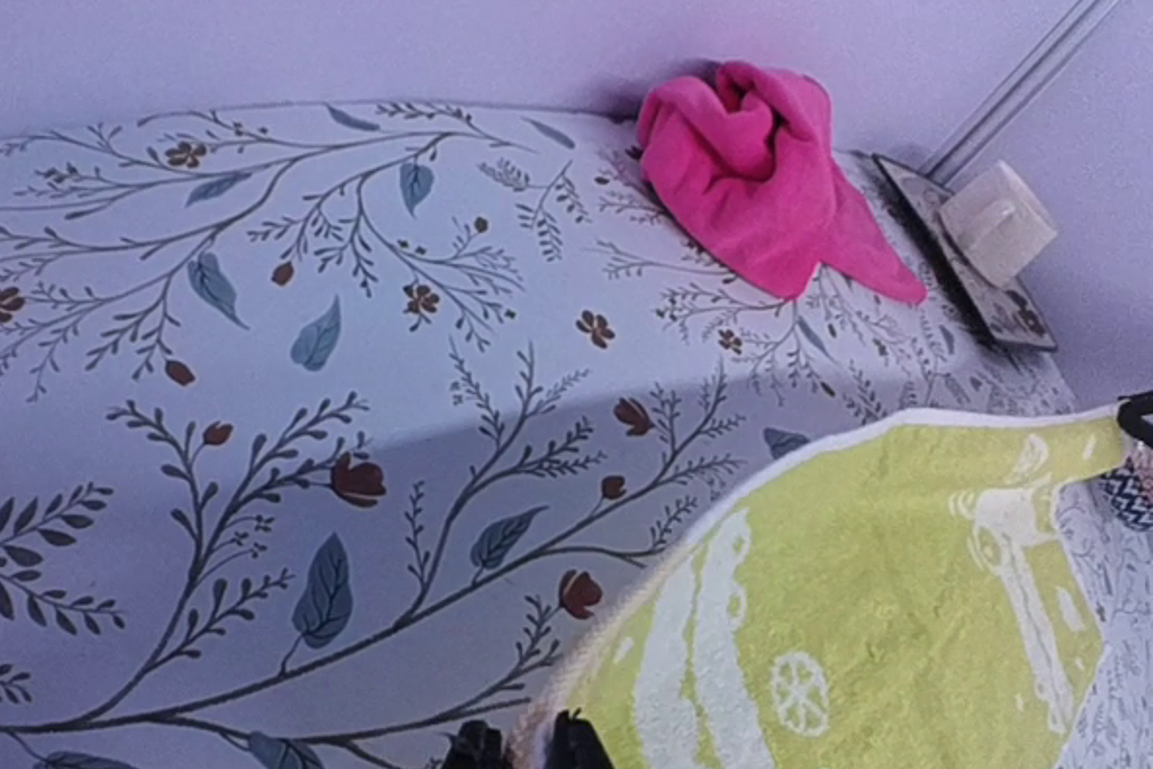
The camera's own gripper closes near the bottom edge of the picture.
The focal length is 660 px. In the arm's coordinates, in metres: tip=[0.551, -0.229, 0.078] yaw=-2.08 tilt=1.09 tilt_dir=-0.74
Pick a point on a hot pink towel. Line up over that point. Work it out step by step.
Hot pink towel: pixel (740, 166)
Where the gripper would land: (527, 744)
Gap right in the image: about 0.124 m
Gap up in the image: about 0.254 m
Image right, in the arm's axes = (cos(yaw), sin(yaw)) = (cos(-2.08), sin(-2.08)) = (-0.487, -0.873)
Image up, in the arm's axes = (-sin(yaw), cos(yaw)) = (0.873, -0.487)
Move = gap right * image right + gap up * image up = 0.124 * (-0.487, -0.873) + 0.254 * (0.873, -0.487) = (0.161, -0.232) m
Goal = tip + move = (0.551, -0.229) + (0.161, -0.232) = (0.712, -0.461) m
Distance to move = sqrt(0.161^2 + (-0.232)^2) = 0.282 m
Lined up to begin with (within 0.02 m)? 0.282 >= 0.02, so no
